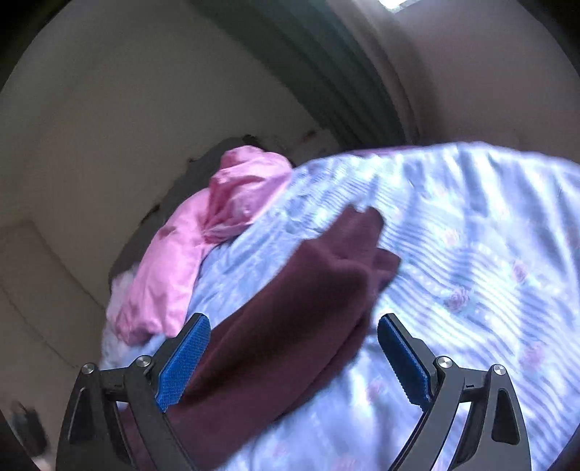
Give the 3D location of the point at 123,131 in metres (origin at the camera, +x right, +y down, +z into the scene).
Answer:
(-1.561, -1.083, 1.389)

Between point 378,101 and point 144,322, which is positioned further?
point 378,101

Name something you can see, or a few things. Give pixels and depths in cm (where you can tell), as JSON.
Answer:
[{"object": "pants", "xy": [301, 301]}, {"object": "green curtain", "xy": [326, 69], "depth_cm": 109.7}]

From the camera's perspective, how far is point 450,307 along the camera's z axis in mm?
140

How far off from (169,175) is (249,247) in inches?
65.79

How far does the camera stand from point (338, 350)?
0.178 metres

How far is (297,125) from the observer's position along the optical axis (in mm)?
1844

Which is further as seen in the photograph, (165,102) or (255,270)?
(165,102)

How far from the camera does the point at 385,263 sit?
0.211 meters

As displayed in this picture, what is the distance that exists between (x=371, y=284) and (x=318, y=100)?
178.7 centimetres

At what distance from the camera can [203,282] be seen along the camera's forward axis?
500mm

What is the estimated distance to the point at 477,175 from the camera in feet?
0.585

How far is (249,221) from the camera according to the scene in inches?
22.83

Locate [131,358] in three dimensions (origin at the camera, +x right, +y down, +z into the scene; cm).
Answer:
(-47.4, 31.9, 47.0)

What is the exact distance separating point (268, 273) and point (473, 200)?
0.305 meters

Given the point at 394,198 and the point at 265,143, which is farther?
the point at 265,143

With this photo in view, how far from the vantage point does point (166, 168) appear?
164.8 centimetres

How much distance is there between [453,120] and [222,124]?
1744mm
